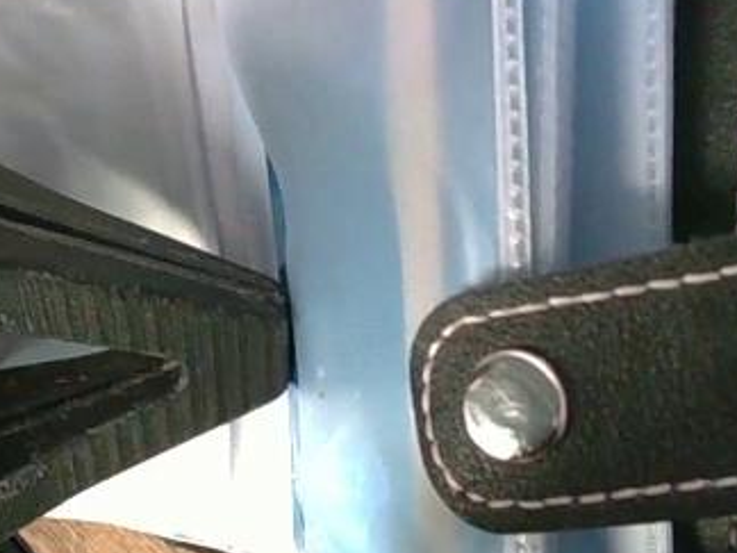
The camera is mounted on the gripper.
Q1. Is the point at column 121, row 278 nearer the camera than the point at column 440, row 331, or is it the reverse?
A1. the point at column 440, row 331

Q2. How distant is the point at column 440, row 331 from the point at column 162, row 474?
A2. 97 millimeters

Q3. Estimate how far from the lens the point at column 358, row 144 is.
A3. 100 millimeters

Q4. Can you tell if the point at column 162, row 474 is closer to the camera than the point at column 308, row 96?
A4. nope

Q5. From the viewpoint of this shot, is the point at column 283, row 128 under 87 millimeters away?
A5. nope

